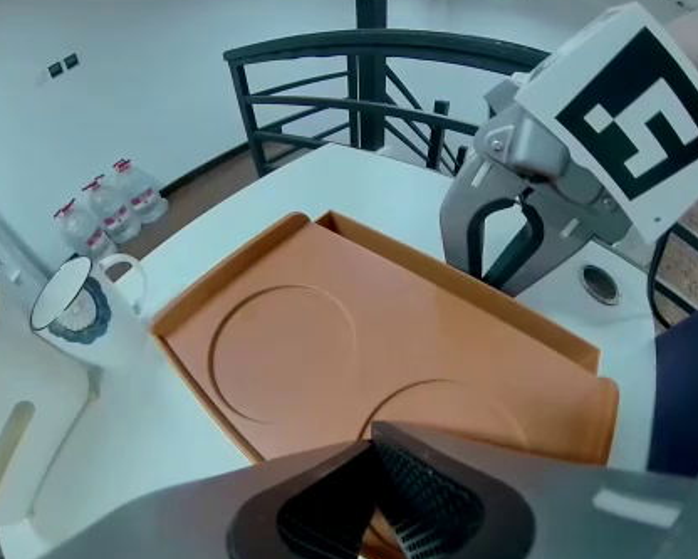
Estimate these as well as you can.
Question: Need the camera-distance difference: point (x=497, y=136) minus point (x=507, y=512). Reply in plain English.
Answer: The extra depth of point (x=497, y=136) over point (x=507, y=512) is 0.072 m.

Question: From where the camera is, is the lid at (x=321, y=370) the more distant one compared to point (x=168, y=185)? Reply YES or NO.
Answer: NO

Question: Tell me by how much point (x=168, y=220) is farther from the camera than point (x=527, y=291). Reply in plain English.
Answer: Measured from the camera, point (x=168, y=220) sits behind point (x=527, y=291) by 1.642 m.

